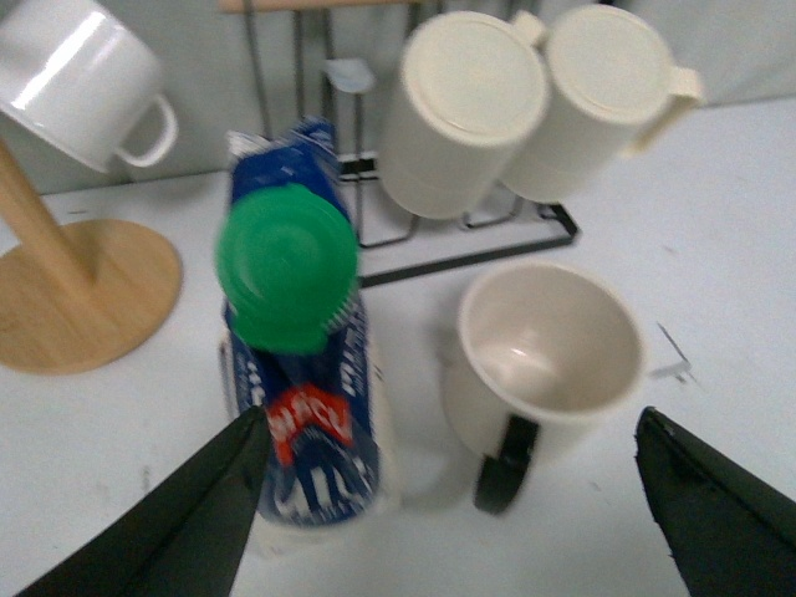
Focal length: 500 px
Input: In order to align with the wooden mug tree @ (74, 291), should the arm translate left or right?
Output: left
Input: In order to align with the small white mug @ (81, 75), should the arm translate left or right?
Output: left
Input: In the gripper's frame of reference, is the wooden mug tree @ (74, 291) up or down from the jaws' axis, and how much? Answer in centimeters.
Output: down: 7.8 centimeters
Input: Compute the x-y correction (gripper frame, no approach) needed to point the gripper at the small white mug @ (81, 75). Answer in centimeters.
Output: left: 15.6 centimeters / up: 4.8 centimeters
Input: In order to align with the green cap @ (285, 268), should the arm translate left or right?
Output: left
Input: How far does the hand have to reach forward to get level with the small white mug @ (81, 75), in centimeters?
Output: 17.5 centimeters
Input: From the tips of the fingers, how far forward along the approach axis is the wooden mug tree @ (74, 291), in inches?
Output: 7.8 inches
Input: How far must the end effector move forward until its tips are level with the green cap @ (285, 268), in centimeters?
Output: 1.4 centimeters
